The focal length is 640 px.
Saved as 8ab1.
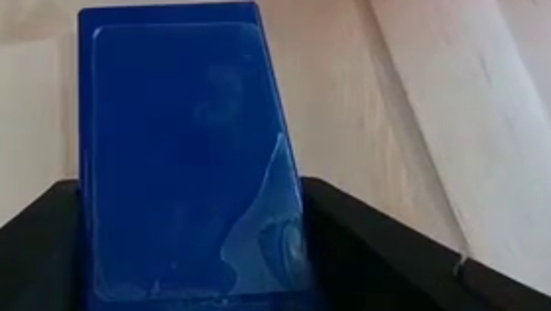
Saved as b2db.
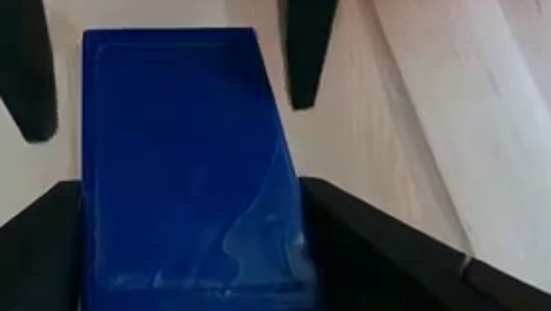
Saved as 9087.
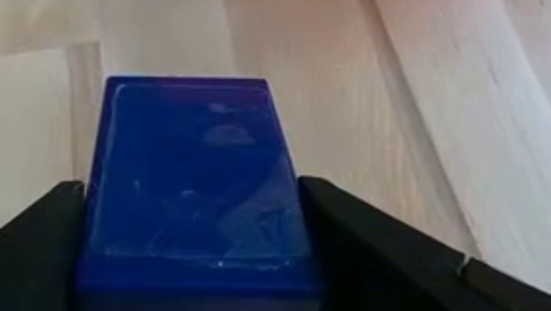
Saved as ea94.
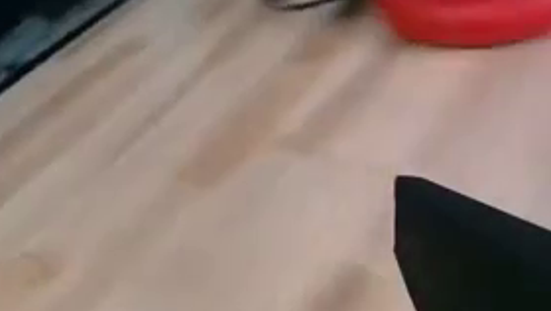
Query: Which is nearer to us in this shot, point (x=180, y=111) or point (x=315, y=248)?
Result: Point (x=315, y=248)
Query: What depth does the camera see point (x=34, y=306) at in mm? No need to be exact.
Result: 341 millimetres
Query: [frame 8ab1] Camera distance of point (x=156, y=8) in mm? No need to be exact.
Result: 115 millimetres
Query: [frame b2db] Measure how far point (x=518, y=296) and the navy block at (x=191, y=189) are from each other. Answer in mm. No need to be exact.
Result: 46 millimetres
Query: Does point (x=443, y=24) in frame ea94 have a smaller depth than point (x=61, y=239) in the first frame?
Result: Nope
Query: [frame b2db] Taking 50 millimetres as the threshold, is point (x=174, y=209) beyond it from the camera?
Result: Yep
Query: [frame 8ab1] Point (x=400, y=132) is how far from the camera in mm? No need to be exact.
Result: 199 millimetres
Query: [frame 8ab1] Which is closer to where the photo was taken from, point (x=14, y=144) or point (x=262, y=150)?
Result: Point (x=262, y=150)
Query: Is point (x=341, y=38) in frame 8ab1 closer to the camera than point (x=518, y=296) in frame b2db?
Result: Nope
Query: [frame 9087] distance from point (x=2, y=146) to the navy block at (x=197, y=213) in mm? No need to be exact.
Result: 125 millimetres
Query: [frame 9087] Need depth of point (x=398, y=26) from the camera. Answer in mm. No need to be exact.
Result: 218 millimetres
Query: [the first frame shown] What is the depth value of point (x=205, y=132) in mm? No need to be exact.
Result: 103 millimetres
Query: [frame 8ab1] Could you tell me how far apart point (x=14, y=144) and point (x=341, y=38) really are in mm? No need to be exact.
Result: 110 millimetres
